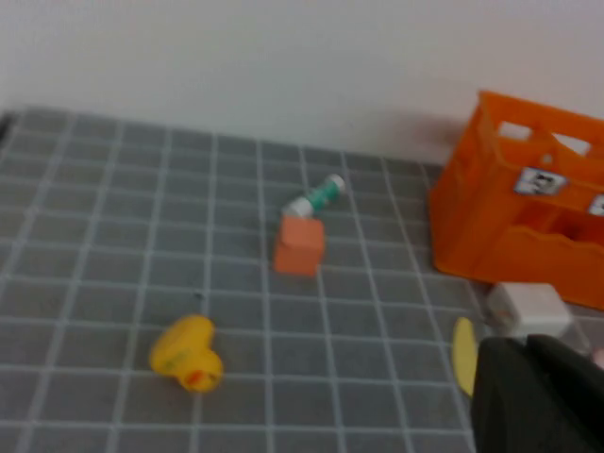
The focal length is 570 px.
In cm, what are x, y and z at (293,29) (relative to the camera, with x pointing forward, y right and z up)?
(59.5, -0.6, 21.3)

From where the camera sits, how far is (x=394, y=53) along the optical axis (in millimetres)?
614

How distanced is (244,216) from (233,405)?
0.692ft

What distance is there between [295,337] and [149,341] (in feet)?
0.368

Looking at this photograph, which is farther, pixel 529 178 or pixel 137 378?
pixel 529 178

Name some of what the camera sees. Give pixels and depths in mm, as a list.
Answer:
- knife blade (462,354): 476 mm

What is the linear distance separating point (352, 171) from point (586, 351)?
0.990 ft

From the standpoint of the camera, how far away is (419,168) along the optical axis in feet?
2.271

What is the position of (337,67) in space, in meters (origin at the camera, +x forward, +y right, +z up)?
(0.623, 0.042, 0.182)

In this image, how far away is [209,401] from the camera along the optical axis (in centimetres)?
39.4

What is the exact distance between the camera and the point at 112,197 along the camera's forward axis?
1.770 feet

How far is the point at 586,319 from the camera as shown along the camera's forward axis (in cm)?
53.6

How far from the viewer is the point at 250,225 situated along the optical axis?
54.9 cm

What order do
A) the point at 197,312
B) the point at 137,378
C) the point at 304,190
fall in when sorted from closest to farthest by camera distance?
the point at 137,378 → the point at 197,312 → the point at 304,190

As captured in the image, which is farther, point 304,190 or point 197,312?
point 304,190

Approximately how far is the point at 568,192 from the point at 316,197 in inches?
9.09

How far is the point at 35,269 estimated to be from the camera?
453 millimetres

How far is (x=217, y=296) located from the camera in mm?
470
